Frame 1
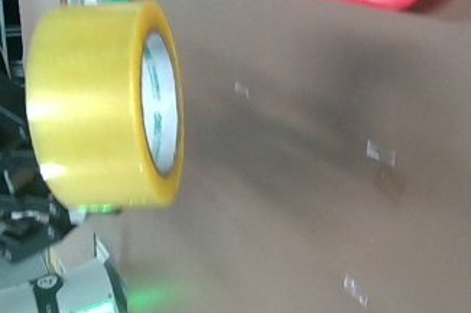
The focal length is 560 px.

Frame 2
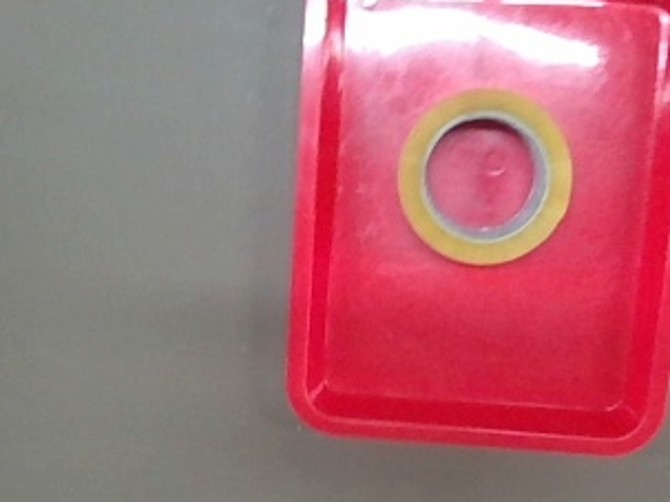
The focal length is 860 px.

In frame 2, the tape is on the right.
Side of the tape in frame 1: left.
